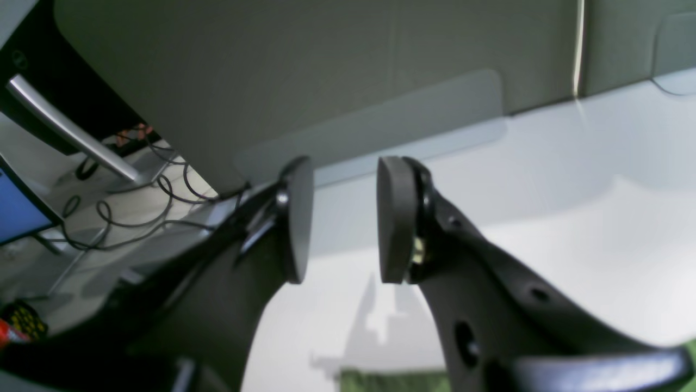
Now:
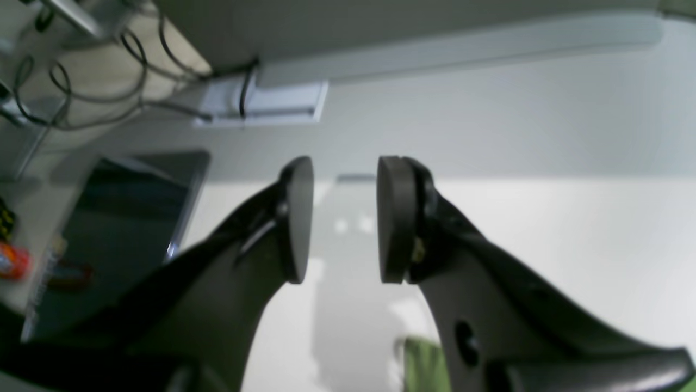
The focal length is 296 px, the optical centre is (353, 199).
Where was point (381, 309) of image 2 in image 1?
[327, 345]
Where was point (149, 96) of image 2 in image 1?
[171, 218]
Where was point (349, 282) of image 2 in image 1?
[305, 329]
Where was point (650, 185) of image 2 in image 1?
[504, 225]
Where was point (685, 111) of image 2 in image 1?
[523, 175]
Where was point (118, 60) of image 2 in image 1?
[153, 197]
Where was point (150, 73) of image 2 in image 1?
[174, 201]
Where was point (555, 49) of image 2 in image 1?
[442, 151]
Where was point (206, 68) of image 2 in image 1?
[215, 194]
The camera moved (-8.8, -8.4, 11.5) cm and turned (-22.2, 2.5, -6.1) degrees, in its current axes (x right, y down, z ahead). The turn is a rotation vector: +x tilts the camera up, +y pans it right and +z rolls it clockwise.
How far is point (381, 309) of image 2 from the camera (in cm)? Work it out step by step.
In image 1: (327, 345)
Lens distortion: small
Corrected for the turn = (327, 345) rotated by (22.2, -2.5, 6.1) degrees = (309, 217)
Disparity in y = 217 − 309 = -92 px
Pixels from centre = 217 − 199 = 18 px
Depth = (focal length × move down − pixels from centre × move ahead) / disparity = (296 × (-8.4) − 18 × 11.5) / (-92) = (-2486.4 − 207) / (-92) = -2693.4 / (-92) = 29.3 cm
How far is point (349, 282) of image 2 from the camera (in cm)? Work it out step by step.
In image 1: (305, 329)
Lens distortion: small
Corrected for the turn = (305, 329) rotated by (22.2, -2.5, 6.1) degrees = (289, 202)
Disparity in y = 202 − 282 = -80 px
Pixels from centre = 202 − 199 = 3 px
Depth = (focal length × move down − pixels from centre × move ahead) / disparity = (296 × (-8.4) − 3 × 11.5) / (-80) = (-2486.4 − 34.5) / (-80) = -2520.9 / (-80) = 31.5 cm
